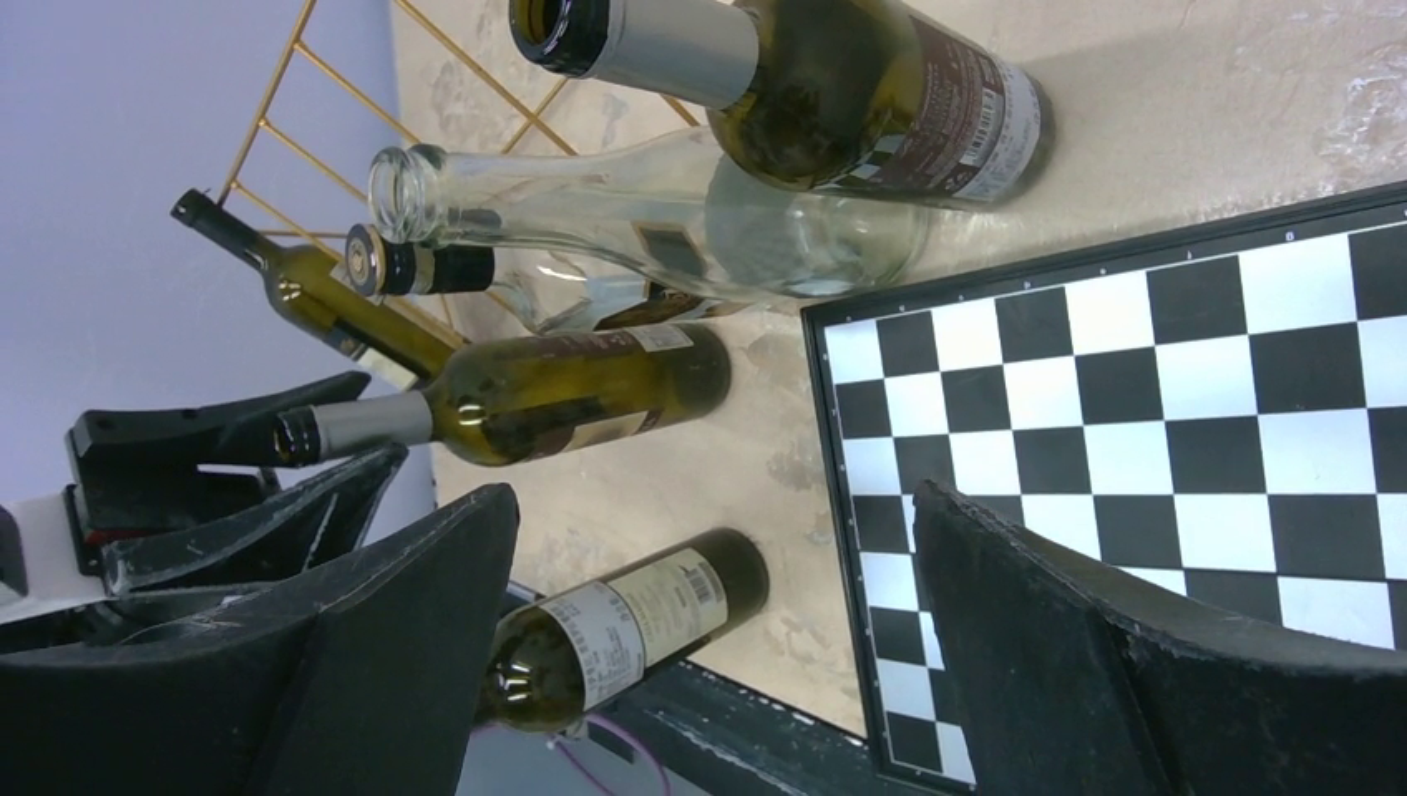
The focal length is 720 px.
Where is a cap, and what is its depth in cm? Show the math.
Location: (394, 269)
Opposite edges: (345, 256), (491, 283)
Apparent size = sqrt((491 - 345)**2 + (283 - 256)**2) = 148 px
Physical size ~ 5.9 cm
Distance from the camera = focal length * physical size / apparent size = 720 * 5.9 / 148 = 28.7 cm
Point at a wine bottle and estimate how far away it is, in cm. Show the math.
Location: (652, 206)
Opposite edges: (637, 272), (661, 136)
Apparent size = sqrt((661 - 637)**2 + (272 - 136)**2) = 138 px
Physical size ~ 5.6 cm
Distance from the camera = focal length * physical size / apparent size = 720 * 5.6 / 138 = 29.2 cm
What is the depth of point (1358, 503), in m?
0.293
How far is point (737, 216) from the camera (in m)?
0.314
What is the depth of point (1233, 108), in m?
0.316
